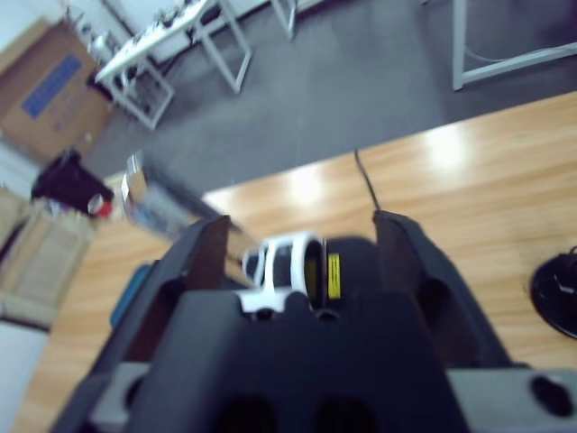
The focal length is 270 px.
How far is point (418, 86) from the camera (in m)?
1.78
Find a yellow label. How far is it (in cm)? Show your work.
Position in the image: (334, 257)
Edge pixels: (334, 253), (334, 299)
Size in pixels = 299 - 253 = 46 px
Physical size ≈ 5.1 cm
Distance from the camera = focal length × physical size / size in pixels = 270 × 5.1 / 46 = 29.9 cm
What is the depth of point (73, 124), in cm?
374.9
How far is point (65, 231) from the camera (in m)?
1.08
